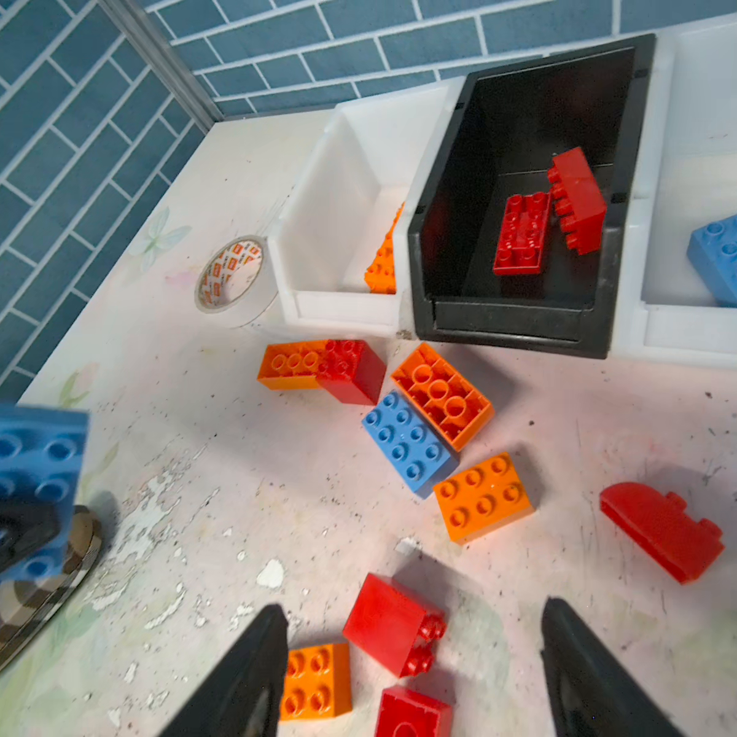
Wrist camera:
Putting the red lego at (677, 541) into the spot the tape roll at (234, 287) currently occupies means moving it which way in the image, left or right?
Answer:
Left
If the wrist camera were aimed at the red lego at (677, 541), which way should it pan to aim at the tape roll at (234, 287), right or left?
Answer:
Left
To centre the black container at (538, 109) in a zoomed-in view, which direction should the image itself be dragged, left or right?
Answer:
Left
